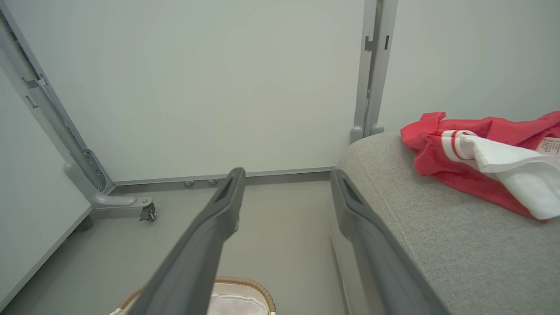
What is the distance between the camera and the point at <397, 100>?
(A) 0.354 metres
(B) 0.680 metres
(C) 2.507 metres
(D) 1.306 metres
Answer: B
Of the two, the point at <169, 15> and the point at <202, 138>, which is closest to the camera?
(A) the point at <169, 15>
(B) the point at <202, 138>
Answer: A
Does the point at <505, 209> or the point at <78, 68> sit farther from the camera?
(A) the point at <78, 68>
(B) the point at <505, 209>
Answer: A
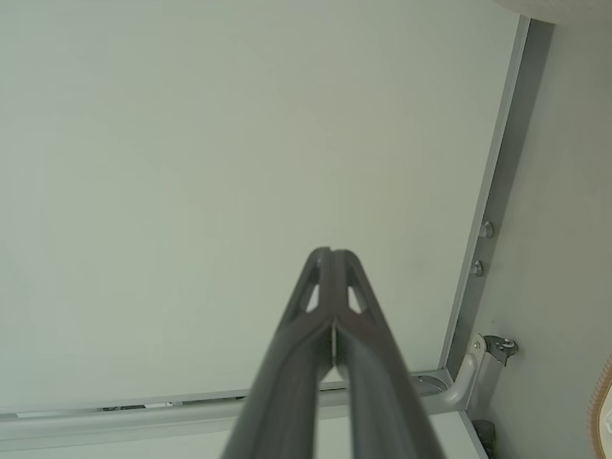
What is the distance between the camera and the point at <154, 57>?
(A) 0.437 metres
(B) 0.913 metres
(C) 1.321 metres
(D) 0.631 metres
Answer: D
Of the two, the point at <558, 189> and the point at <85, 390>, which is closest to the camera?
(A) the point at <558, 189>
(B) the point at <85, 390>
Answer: A
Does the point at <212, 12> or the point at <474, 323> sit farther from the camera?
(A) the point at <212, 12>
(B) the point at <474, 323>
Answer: B
